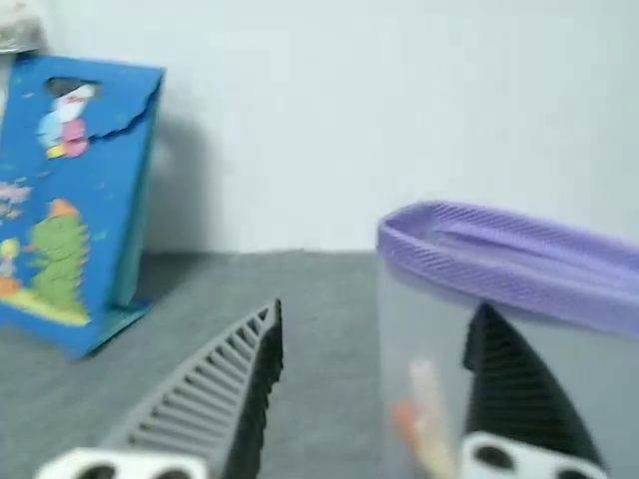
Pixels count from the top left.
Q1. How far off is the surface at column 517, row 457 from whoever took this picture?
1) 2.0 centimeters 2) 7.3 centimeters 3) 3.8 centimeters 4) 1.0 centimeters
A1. 2) 7.3 centimeters

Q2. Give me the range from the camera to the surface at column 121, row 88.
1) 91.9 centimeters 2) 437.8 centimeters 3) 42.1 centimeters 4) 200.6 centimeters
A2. 3) 42.1 centimeters

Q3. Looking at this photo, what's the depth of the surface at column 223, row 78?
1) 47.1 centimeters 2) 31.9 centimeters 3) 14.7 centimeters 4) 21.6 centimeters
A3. 1) 47.1 centimeters

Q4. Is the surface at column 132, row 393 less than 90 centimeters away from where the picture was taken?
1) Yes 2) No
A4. 1) Yes

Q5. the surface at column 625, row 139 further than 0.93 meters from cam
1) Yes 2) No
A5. 2) No

